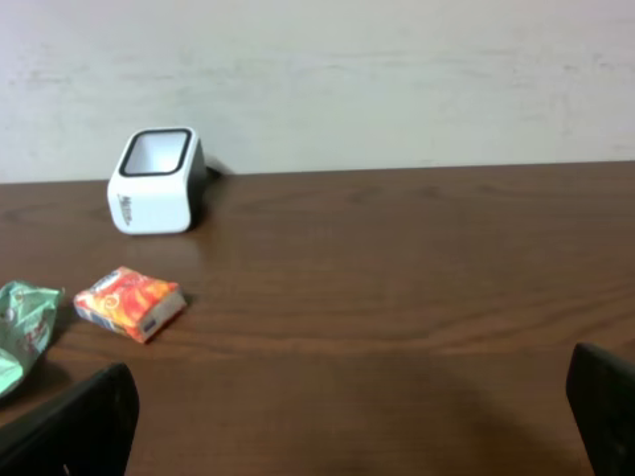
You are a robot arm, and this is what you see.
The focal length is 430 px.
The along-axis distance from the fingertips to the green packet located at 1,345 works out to 0.160 meters.
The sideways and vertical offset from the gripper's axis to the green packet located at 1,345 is 0.232 meters left and 0.118 meters down.
